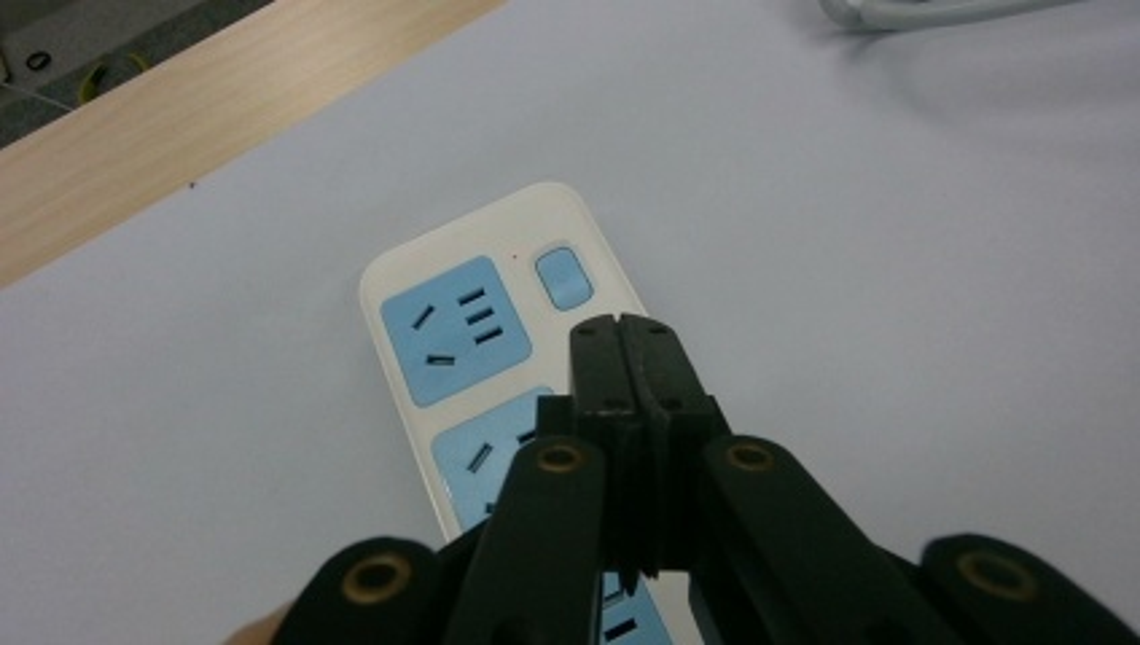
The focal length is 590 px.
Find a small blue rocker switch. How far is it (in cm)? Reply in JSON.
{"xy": [563, 278], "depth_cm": 16.1}
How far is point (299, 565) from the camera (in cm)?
17.1
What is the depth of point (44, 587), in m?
0.176
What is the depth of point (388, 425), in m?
0.183
